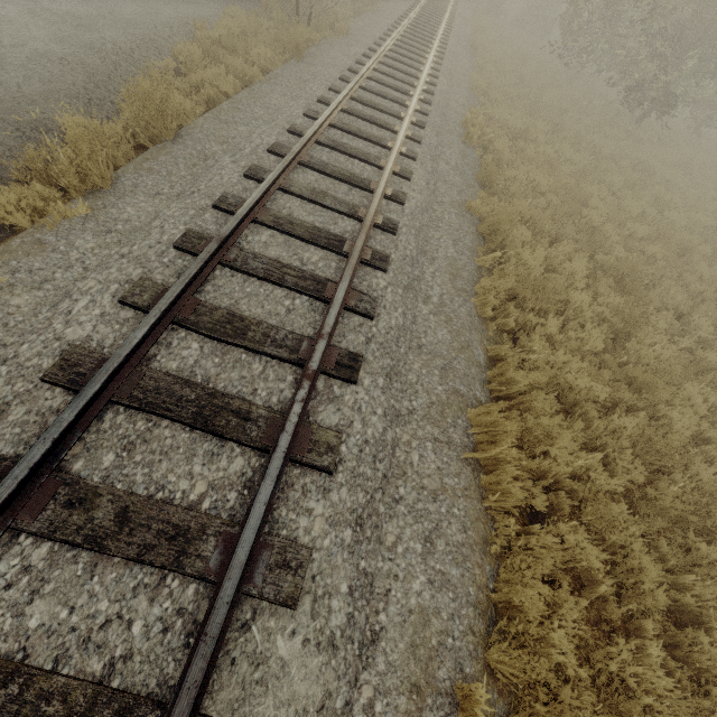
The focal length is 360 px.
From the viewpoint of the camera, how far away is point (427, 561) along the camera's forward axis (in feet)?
10.1

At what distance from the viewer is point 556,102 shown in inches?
627

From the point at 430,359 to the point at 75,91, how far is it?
8.55m

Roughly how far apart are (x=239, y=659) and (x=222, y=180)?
555 cm

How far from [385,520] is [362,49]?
14183mm

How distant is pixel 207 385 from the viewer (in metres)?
3.30

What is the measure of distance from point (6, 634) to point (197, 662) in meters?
1.12

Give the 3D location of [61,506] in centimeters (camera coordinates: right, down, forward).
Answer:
(-202, 101, 244)

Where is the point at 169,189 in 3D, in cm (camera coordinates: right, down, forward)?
(-265, -237, 504)

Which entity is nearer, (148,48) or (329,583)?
(329,583)

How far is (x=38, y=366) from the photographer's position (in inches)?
118

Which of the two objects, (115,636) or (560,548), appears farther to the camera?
(560,548)

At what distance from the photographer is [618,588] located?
3.99m

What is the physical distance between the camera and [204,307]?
147 inches

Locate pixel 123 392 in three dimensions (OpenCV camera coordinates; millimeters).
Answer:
(-1959, 285, 2992)

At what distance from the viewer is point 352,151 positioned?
6.86 metres

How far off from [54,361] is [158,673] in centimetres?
250

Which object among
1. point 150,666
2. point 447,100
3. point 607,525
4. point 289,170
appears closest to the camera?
point 150,666

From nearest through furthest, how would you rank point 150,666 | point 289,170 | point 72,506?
point 150,666 < point 72,506 < point 289,170

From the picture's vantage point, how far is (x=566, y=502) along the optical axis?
167 inches

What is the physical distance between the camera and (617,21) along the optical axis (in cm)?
1666

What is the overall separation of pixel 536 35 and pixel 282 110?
33004 mm

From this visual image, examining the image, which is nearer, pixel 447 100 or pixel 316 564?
pixel 316 564
